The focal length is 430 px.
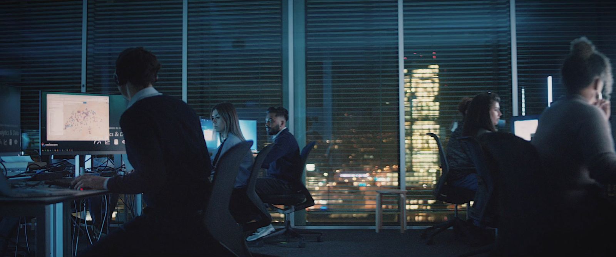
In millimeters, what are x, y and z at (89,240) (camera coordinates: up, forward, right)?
(-1047, 3996, -2053)

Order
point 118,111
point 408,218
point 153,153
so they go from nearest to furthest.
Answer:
point 153,153, point 118,111, point 408,218

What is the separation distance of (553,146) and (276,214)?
3.82 metres

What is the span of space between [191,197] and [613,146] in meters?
1.62

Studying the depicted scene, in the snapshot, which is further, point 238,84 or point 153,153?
point 238,84

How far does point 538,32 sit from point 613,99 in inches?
44.5

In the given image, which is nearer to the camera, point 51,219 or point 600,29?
point 51,219

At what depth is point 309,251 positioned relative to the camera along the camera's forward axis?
3.83 m

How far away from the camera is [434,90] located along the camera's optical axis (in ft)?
16.5

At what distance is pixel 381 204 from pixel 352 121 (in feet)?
3.36

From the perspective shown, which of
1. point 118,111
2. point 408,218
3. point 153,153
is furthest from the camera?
point 408,218

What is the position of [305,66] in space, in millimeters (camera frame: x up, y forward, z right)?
(749, 5113, -30)

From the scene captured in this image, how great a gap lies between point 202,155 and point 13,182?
1.35 meters

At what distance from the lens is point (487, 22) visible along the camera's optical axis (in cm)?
507

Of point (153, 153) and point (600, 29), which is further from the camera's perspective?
point (600, 29)

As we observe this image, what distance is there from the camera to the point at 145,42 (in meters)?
5.27

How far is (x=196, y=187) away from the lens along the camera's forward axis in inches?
67.6

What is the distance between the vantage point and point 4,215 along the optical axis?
1740mm

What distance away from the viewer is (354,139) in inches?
199

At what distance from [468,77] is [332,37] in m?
1.67

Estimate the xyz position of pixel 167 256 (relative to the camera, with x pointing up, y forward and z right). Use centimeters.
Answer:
(-49, 162, -54)

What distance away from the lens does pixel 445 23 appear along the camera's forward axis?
5.08 m

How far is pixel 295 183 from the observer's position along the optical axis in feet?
12.9
